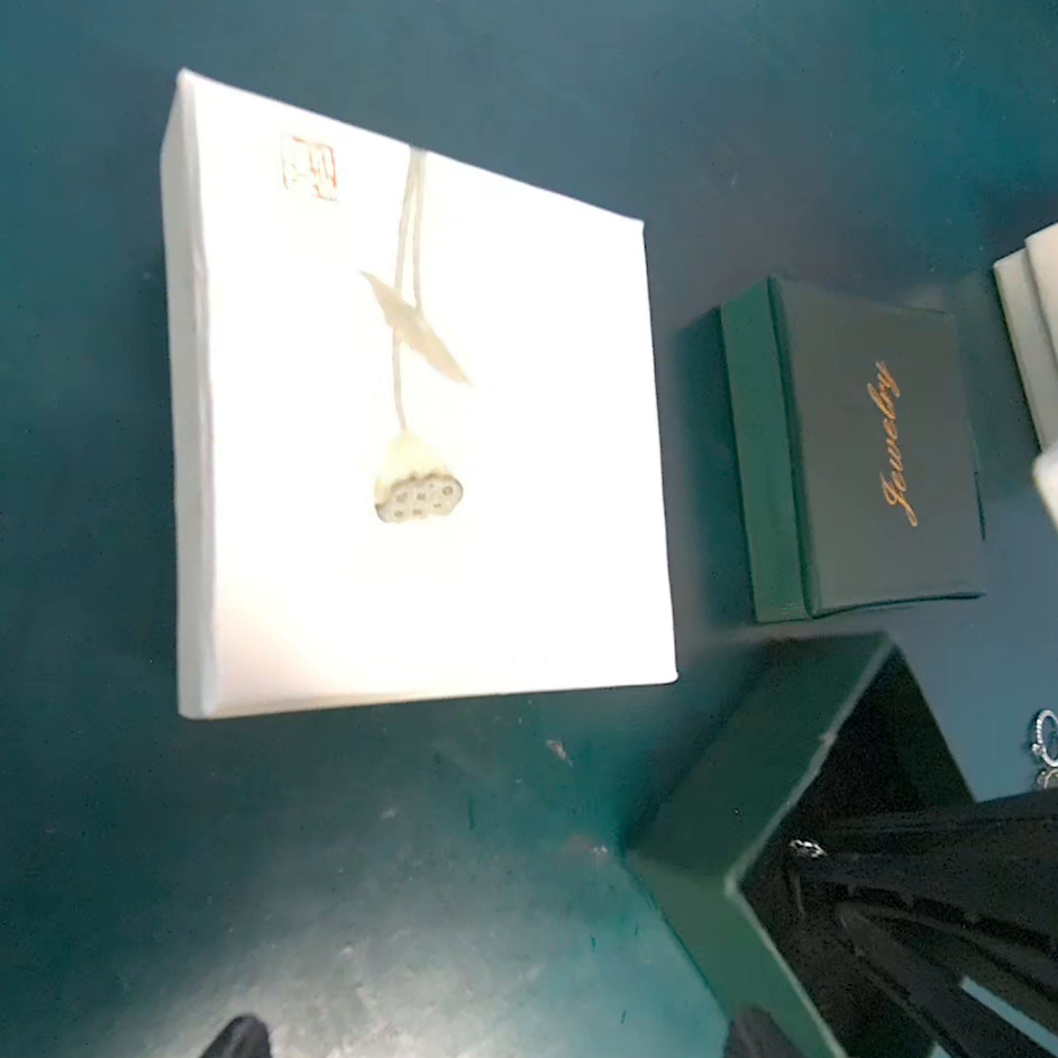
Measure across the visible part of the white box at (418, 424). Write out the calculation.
Actual size ≈ 8.5 cm
Opposite edges: (409, 145), (427, 700)
Size in the image = √((427 − 409)² + (700 − 145)²) = 555 px
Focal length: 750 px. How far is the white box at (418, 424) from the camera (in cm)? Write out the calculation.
Distance = focal length × actual size ÷ size in the image = 750 × 8.5 ÷ 555 = 11.5 cm
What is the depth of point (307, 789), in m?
0.14
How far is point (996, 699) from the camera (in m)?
0.26
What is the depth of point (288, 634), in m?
0.11
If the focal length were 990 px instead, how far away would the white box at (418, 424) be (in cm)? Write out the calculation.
Distance = focal length × actual size ÷ size in the image = 990 × 8.5 ÷ 555 = 15.2 cm
